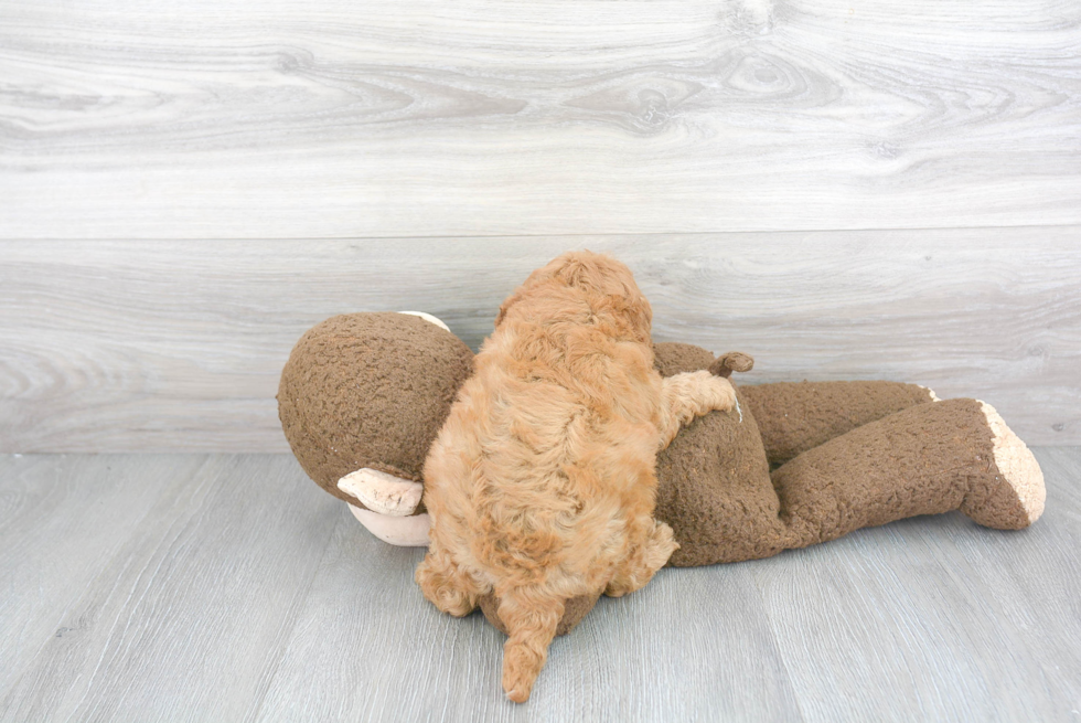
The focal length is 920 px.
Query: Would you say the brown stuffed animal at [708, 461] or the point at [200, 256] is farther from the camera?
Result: the point at [200, 256]
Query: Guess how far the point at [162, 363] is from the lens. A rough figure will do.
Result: 860 mm
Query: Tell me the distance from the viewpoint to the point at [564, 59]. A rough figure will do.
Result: 749 mm
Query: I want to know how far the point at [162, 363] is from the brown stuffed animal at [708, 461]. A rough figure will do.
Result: 514 mm
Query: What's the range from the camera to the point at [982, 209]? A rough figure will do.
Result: 784 mm
